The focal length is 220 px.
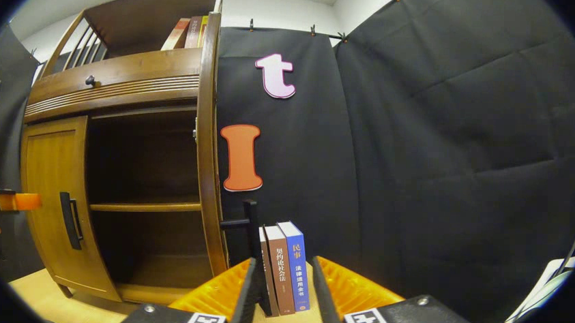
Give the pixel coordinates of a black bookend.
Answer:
(249, 227)

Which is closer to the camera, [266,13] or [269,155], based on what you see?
[269,155]

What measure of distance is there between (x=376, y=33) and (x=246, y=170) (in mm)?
985

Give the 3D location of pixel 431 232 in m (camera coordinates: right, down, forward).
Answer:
(0.507, 0.285, 0.607)

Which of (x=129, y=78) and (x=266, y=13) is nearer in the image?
(x=129, y=78)

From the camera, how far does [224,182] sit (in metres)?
0.871

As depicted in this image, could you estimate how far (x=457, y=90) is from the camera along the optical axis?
0.519m

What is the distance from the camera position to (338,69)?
3.698ft

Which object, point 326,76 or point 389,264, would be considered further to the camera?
point 326,76

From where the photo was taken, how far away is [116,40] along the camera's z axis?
0.604 m

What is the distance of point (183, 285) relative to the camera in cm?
45.5

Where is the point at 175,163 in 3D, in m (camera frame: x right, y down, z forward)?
(-0.382, 0.011, 0.677)

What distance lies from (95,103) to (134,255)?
2.059 ft

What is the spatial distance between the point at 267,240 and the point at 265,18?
2.150 metres

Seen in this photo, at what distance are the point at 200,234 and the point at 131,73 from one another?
0.621 meters

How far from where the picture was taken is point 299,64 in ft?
3.420

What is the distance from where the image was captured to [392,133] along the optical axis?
0.816 m

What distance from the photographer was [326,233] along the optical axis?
0.937m
